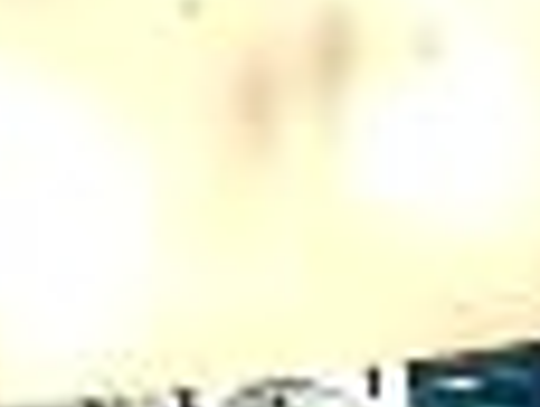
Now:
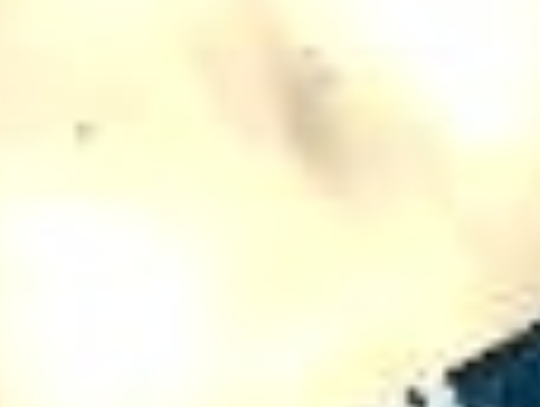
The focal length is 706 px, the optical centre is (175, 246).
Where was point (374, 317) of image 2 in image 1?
[346, 288]
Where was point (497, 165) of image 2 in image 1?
[513, 195]
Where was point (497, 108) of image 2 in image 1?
[533, 145]
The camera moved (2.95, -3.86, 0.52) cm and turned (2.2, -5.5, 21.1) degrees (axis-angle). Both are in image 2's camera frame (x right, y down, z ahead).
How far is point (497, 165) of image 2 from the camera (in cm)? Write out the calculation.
Same point in image 1: (513, 195)
Lens distortion: too large to triangulate
Depth by eye ≈ 29.7 cm
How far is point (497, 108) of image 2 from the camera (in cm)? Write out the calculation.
Same point in image 1: (533, 145)
Lens distortion: too large to triangulate
Depth by eye ≈ 29.1 cm
